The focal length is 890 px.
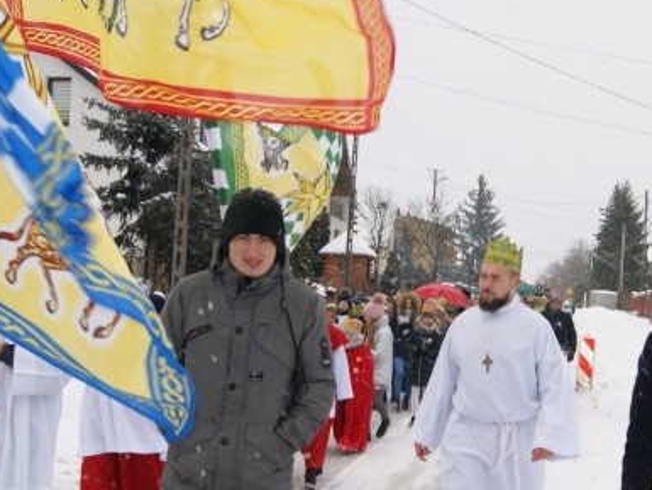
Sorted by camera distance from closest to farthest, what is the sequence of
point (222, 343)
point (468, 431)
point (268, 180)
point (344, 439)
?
1. point (222, 343)
2. point (468, 431)
3. point (268, 180)
4. point (344, 439)

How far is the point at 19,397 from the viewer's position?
498cm

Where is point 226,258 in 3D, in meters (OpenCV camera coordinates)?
(-0.38, 0.06, 3.55)

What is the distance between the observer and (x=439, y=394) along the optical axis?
17.4 ft

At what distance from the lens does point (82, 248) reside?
287 cm

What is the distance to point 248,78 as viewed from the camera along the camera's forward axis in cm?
586

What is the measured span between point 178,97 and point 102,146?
36.2 meters

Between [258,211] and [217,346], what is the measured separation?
0.54 meters

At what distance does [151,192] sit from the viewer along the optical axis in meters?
27.6

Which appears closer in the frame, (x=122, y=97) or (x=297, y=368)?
(x=297, y=368)

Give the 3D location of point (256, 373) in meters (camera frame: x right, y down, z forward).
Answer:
(-0.25, 0.48, 3.37)

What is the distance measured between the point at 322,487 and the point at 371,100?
4.20m

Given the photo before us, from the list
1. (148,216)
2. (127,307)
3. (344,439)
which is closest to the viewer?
(127,307)

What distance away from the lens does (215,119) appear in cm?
577

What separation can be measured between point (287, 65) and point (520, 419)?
2.69 meters

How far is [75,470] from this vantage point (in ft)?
29.1

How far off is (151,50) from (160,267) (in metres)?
24.2

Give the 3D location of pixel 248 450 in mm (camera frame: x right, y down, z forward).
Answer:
(-283, 754, 3304)

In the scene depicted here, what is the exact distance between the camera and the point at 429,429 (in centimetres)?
528

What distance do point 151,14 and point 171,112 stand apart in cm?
62

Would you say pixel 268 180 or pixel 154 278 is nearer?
pixel 268 180

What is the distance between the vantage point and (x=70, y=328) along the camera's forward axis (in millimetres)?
2848

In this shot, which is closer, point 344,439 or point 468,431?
point 468,431
